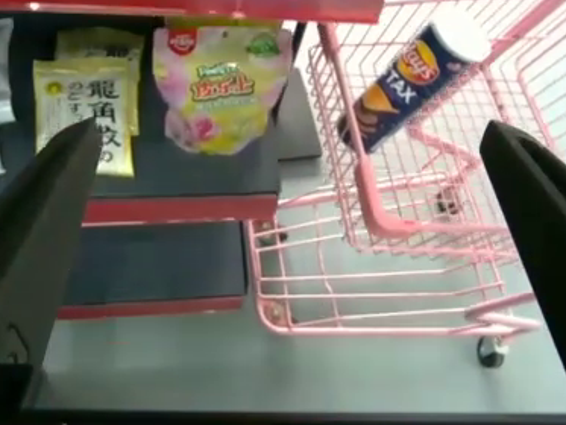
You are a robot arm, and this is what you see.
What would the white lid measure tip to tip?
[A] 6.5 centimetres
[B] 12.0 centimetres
A
